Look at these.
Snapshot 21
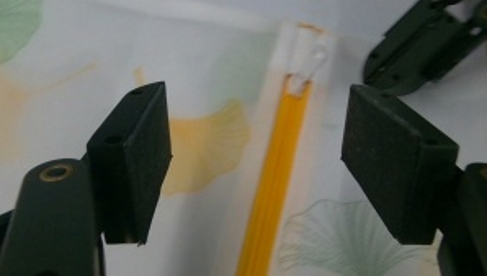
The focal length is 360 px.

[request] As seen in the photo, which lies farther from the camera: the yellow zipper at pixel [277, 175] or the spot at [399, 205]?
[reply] yellow zipper at pixel [277, 175]
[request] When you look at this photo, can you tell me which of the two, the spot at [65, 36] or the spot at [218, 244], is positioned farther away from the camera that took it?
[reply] spot at [65, 36]
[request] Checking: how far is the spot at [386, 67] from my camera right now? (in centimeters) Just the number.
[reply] 14.2
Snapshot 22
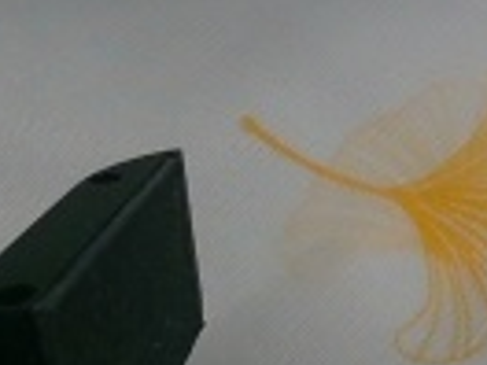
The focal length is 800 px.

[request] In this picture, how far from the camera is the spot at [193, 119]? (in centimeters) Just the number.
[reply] 14.3
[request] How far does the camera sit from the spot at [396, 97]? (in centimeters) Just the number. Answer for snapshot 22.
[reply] 14.0
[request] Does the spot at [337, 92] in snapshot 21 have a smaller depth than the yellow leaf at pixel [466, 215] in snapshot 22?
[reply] nope
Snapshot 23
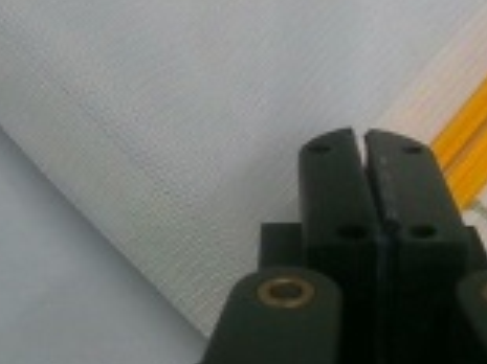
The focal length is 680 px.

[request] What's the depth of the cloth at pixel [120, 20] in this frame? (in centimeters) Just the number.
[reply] 12.4
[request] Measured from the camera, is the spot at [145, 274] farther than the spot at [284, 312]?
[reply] yep
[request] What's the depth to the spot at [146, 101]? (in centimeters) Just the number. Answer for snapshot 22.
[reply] 14.6
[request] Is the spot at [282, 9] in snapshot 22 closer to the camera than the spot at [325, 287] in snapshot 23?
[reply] nope
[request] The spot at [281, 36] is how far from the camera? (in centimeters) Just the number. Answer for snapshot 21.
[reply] 16.7
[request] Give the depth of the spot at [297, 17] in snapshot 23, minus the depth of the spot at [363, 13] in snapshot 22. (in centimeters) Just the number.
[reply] -2.3
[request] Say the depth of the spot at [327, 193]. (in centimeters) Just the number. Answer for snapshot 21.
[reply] 14.1
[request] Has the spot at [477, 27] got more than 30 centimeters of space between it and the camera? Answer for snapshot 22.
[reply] nope
